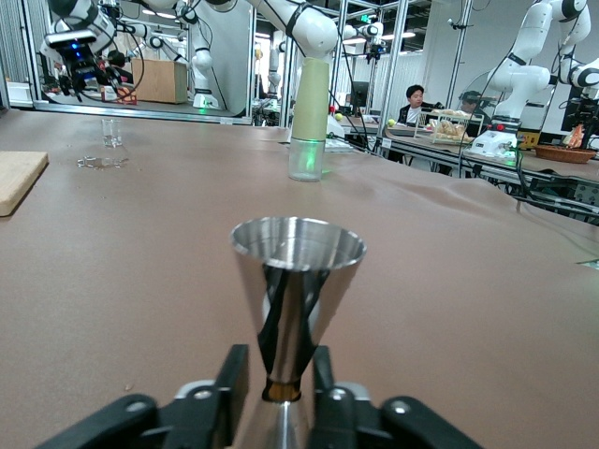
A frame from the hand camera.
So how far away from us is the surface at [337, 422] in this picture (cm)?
10
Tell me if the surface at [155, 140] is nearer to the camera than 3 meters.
Yep.
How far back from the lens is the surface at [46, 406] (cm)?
18
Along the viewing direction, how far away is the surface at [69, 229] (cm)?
40
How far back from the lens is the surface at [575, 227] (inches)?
24
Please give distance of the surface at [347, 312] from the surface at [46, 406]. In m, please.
0.20
